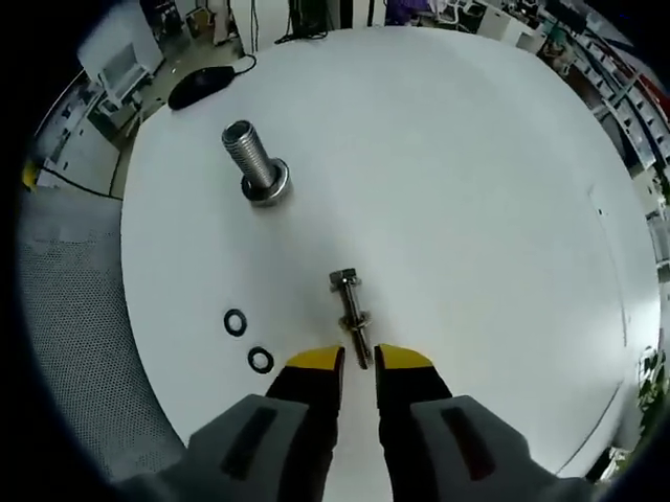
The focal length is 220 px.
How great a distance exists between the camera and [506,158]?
170 mm

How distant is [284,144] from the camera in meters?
0.170

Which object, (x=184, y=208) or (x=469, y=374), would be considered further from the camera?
(x=184, y=208)

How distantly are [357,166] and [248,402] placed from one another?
163 millimetres

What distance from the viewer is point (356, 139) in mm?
170

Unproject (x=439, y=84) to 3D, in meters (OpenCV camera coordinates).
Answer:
(0.110, -0.203, 0.197)

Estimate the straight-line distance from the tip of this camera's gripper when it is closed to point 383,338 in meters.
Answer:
0.012

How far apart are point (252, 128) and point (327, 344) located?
0.446ft

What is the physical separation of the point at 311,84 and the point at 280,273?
20.8 centimetres

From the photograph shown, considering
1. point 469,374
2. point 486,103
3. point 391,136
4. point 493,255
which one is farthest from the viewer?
point 486,103

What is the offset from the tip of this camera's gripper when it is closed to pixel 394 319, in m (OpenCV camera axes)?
(0.017, -0.010, 0.008)

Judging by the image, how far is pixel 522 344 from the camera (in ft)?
0.416

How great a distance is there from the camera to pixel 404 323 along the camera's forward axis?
134 mm

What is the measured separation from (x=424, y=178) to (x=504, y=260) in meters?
0.093

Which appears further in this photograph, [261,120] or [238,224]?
[261,120]

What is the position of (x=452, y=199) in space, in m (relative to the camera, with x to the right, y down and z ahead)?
(0.081, -0.039, 0.157)

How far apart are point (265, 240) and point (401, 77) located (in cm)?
23.6

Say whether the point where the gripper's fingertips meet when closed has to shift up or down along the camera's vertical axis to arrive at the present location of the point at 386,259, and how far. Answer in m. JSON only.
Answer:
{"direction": "up", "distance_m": 0.048}

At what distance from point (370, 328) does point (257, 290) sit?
8.0 cm

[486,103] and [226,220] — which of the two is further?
[486,103]

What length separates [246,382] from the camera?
12.3 centimetres

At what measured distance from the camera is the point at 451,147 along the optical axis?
170 mm

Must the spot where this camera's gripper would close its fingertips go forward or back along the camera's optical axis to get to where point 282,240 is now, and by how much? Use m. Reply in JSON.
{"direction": "forward", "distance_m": 0.021}

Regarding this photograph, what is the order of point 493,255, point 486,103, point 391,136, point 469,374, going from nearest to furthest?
point 469,374
point 493,255
point 391,136
point 486,103

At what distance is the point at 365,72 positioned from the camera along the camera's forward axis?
0.653 feet

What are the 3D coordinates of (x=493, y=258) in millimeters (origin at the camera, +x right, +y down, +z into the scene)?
(112, 8, 145)

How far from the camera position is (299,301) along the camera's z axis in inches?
5.44
